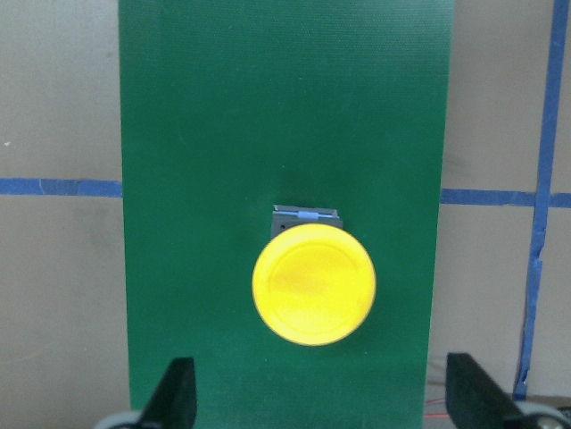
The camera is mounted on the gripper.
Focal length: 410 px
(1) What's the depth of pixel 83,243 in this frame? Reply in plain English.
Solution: 10.4 inches.
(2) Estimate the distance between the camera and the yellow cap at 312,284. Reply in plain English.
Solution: Its depth is about 6.0 inches.
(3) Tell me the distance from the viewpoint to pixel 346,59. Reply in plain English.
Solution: It's about 7.4 inches away.
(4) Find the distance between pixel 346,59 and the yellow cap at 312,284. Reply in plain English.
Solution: It comes to 4.1 inches.
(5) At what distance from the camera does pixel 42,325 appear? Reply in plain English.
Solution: 10.7 inches or so.
